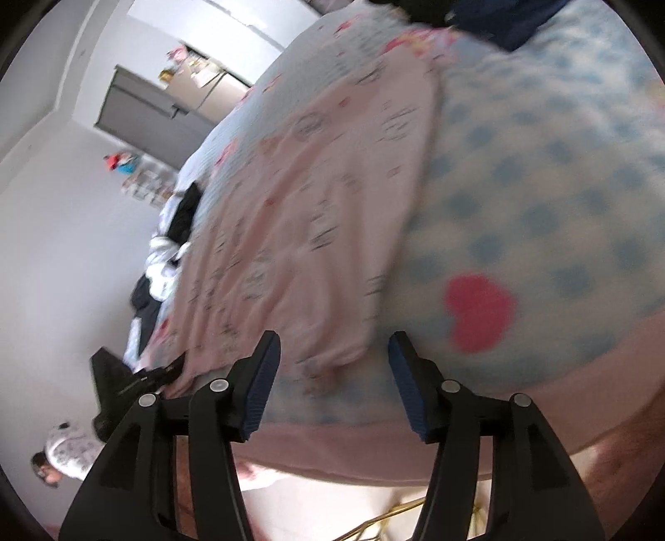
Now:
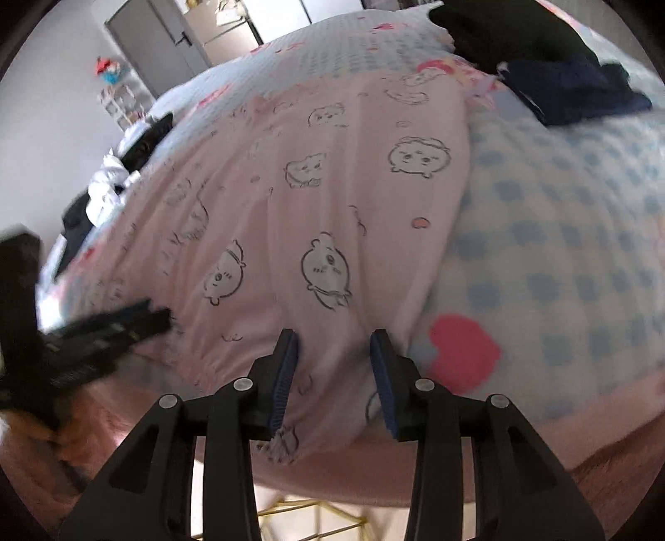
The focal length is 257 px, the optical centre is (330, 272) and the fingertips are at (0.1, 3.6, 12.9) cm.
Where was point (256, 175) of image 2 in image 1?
[275, 202]
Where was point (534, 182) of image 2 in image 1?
[508, 113]
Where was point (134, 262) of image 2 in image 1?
[200, 310]
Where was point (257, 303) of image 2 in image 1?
[292, 301]
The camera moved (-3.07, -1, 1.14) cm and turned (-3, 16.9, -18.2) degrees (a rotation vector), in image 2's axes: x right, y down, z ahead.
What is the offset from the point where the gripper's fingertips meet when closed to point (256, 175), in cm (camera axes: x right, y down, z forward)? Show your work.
Match in image 1: (275, 202)
Lens distortion: too large to triangulate
Depth ≈ 19.7 cm
Right of the camera ≈ -6.2 cm
Down from the camera ≈ -8.1 cm
Offset = (right, down, depth) - fingertips = (-6.2, -8.1, 19.7) - (0.1, 3.6, 12.9) = (-6.3, -11.7, 6.8) cm
Would the fingertips close on that exact spot? no
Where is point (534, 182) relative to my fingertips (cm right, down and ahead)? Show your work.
Match in image 1: (508, 113)
Lens distortion: significant, but it mostly cancels in the depth
With the camera's turn undone = (508, 113) rotated by (3, -16.9, 18.2) degrees = (451, 166)
Parallax in x = 451 - 534 = -83 px
Pixels from centre = 451 - 330 = 121 px
Depth = (focal length × move right - pixels from centre × move ahead) / parallax = (257 × (-3.07) - 121 × 1.14) / (-83) = (-788.99 - 137.94) / (-83) = -926.93 / (-83) = 11.2 cm
Right of the camera ≈ 12.4 cm
Down from the camera ≈ -5.5 cm
Offset = (right, down, depth) - fingertips = (12.4, -5.5, 11.2) - (0.1, 3.6, 12.9) = (12.3, -9.1, -1.7) cm
Would the fingertips close on that exact spot? no
